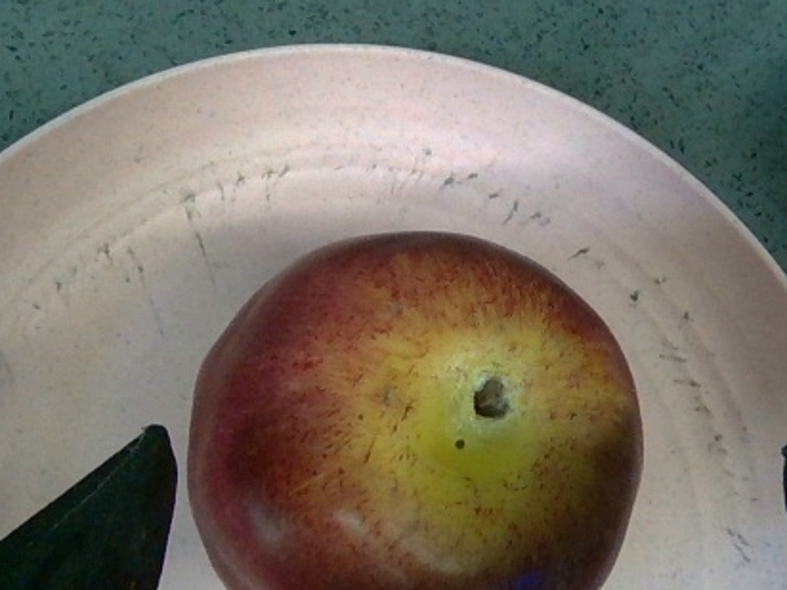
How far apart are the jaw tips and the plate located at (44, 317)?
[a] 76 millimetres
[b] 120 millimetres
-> b
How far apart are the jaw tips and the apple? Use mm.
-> 8 millimetres
